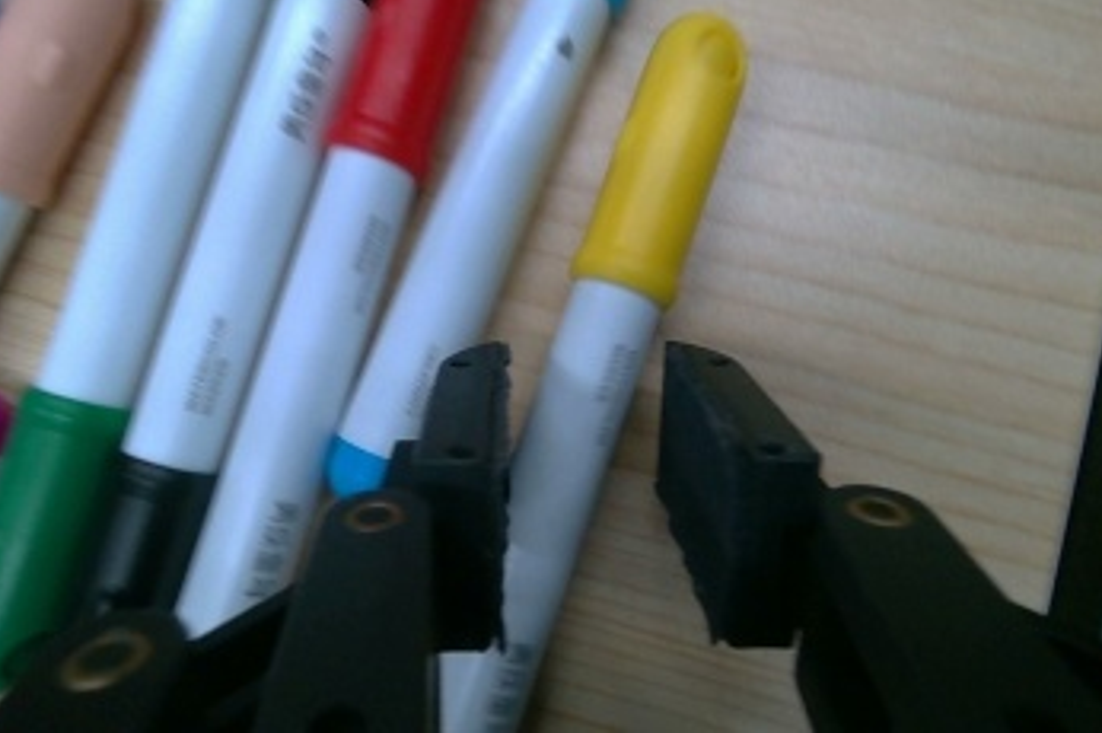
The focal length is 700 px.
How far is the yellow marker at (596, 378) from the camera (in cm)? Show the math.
Actual size: about 1.3 cm
Opposite edges: (549, 363), (631, 390)
Size in pixels = sqrt((631 - 549)^2 + (390 - 363)^2) = 86 px
Depth = focal length * actual size / size in pixels = 700 * 1.3 / 86 = 10.6 cm
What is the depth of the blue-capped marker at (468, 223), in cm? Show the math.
Actual size: about 1.5 cm
Opposite edges: (430, 207), (515, 243)
Size in pixels = sqrt((515 - 430)^2 + (243 - 207)^2) = 92 px
Depth = focal length * actual size / size in pixels = 700 * 1.5 / 92 = 11.4 cm
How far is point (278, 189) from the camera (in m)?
0.11
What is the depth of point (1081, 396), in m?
0.11
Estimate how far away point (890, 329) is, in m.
0.12
